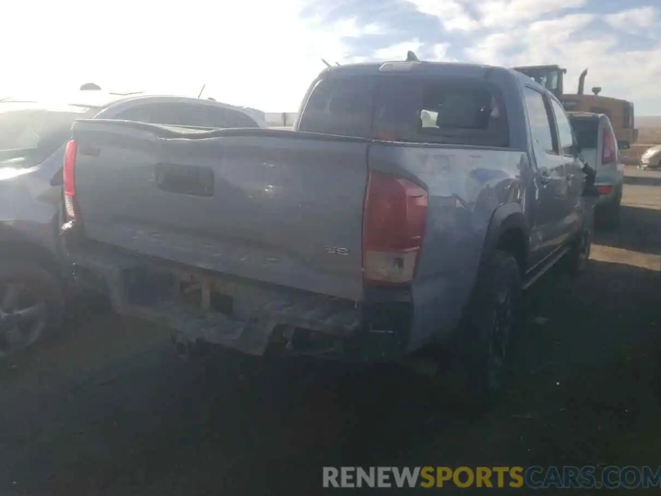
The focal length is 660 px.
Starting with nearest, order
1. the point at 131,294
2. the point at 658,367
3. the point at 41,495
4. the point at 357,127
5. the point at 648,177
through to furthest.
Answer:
the point at 41,495, the point at 131,294, the point at 658,367, the point at 357,127, the point at 648,177

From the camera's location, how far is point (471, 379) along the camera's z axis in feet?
11.7

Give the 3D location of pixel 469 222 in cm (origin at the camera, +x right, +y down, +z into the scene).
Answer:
(69, -13, 327)

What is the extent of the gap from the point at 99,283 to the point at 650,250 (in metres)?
7.44

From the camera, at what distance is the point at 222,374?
4222mm

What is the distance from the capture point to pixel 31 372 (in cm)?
421

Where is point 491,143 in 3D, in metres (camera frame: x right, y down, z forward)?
(1.10, -0.72, 4.48)

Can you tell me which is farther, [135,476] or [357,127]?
[357,127]

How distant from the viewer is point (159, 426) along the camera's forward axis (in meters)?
3.53

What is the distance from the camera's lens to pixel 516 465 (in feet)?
10.7

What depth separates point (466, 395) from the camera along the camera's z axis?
365 cm

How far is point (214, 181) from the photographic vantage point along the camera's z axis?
312 centimetres

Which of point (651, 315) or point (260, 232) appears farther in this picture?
point (651, 315)

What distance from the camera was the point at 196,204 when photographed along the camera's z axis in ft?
10.5

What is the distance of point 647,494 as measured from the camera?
307 centimetres

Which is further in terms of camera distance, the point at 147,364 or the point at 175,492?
the point at 147,364

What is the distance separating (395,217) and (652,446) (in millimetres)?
2014

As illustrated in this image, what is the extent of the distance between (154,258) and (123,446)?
96 cm

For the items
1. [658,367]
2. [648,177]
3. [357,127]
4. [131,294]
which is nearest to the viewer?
[131,294]

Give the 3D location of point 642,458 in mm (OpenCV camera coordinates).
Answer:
(1588, 1071, 3353)

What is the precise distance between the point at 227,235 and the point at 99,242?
3.43 ft

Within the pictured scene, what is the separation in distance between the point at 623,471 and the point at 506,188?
63.2 inches

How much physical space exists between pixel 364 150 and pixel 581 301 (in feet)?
14.1
